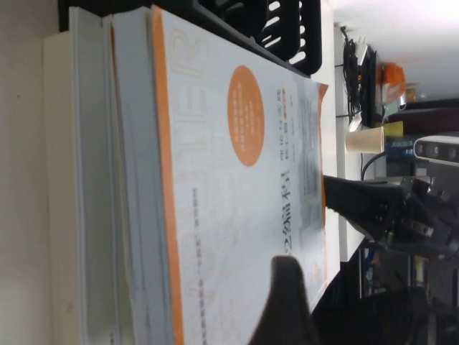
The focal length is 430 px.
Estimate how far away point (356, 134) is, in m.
1.218
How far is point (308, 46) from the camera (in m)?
0.451
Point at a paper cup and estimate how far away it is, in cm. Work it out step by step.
Position in the image: (367, 140)
Edge pixels: (346, 140), (383, 140)
Span in pixels = 383 - 346 = 37 px
Real span: about 9.8 cm
Distance = focal length * real span / span in pixels = 430 * 9.8 / 37 = 113.9 cm
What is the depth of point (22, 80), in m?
0.250
